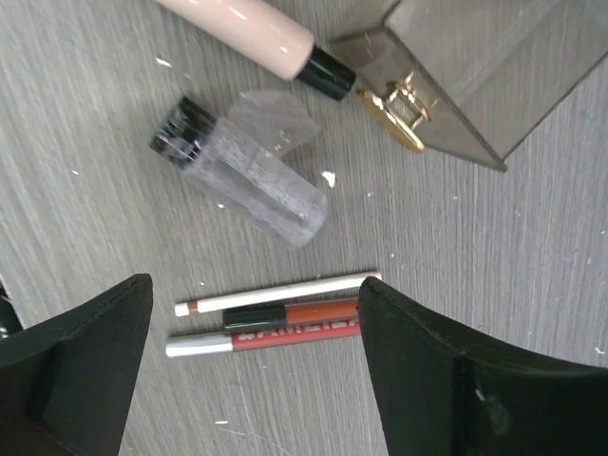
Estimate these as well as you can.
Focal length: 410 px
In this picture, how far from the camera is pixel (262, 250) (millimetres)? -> 242mm
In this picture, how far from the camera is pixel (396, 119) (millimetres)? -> 177mm
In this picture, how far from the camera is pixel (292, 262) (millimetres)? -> 250mm
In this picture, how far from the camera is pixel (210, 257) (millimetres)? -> 235mm
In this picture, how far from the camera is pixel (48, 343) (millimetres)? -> 77mm
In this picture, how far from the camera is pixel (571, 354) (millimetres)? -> 339mm
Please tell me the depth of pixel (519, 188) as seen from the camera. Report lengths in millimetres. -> 271mm
